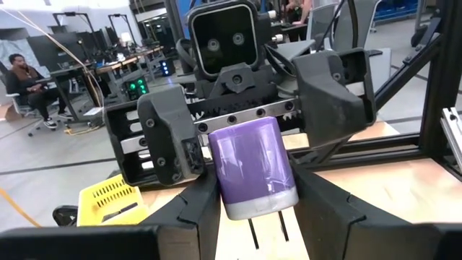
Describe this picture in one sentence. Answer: Black robot gripper fingers hold a small purple and white object over a light-coloured work surface, with other robotic equipment, a yellow basket and an office-like workshop behind.
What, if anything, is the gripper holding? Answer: It is holding a purple and white plug-in charger with two metal prongs.
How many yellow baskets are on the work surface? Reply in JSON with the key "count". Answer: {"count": 1}
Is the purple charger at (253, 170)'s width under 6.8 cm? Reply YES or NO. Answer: YES
